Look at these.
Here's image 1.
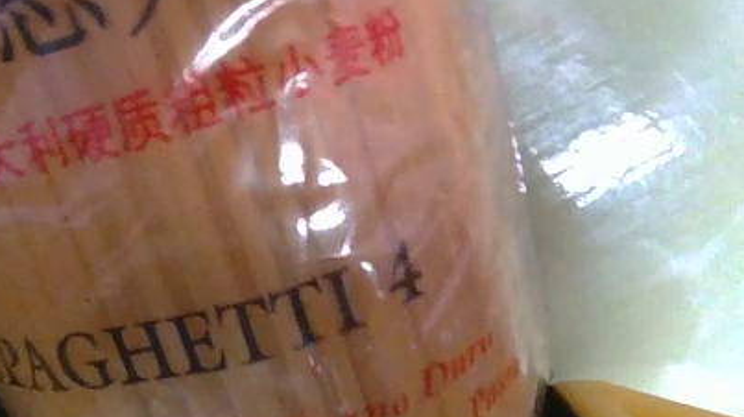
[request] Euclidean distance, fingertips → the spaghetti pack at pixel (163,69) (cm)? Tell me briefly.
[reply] Looks like 5.4 cm.
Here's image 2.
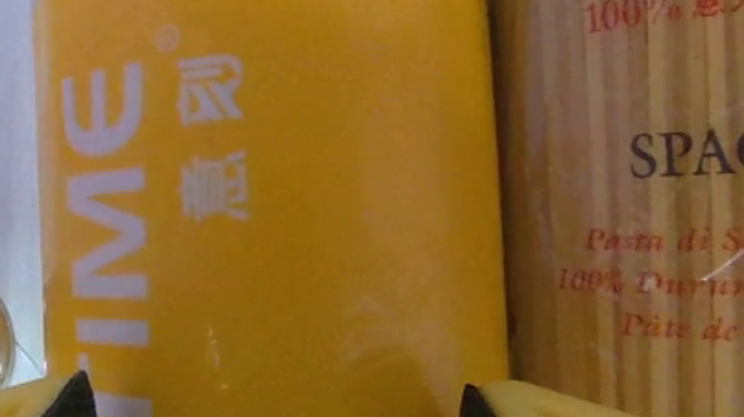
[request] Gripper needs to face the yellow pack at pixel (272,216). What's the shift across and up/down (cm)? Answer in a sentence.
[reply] Shift it 0.1 cm to the left and 1.8 cm up.
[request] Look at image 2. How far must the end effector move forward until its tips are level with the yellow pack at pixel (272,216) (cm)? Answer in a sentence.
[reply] That'd be 0.9 cm.
